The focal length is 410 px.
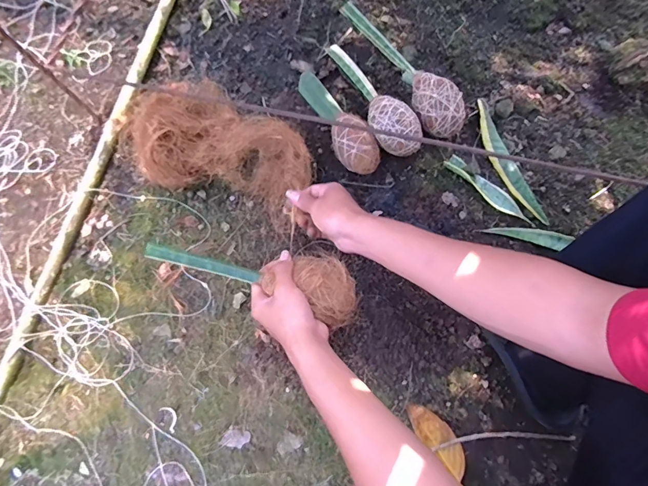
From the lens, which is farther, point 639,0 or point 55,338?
point 639,0

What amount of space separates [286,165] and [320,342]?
329 millimetres

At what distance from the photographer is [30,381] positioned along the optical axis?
0.65 metres

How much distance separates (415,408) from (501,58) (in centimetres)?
63.9

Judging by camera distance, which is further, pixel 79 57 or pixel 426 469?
pixel 79 57

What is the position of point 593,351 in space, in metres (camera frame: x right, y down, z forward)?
(0.212, 0.086, 0.306)

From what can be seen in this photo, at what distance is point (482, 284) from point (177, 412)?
1.592 ft

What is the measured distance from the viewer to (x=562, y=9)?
2.491 feet

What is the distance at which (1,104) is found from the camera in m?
0.83

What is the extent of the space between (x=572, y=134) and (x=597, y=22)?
0.26 meters

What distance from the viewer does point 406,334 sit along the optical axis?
0.63 meters

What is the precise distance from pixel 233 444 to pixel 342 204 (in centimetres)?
38.7

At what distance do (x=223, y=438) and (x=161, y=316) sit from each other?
0.21 metres

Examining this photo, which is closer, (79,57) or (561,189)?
(561,189)

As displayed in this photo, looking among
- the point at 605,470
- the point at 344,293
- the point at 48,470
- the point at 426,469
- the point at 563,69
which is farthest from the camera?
the point at 563,69

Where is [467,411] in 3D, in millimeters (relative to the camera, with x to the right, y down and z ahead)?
(215, 251, 597)

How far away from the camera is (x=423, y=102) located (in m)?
0.67

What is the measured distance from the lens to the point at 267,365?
63.6cm

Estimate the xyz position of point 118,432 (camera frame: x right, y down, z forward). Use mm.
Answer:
(-292, 274, 629)

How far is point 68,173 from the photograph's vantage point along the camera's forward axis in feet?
2.54

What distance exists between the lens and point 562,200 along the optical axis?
662mm

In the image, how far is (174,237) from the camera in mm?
706

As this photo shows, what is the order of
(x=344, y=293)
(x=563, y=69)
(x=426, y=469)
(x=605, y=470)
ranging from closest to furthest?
1. (x=426, y=469)
2. (x=344, y=293)
3. (x=605, y=470)
4. (x=563, y=69)
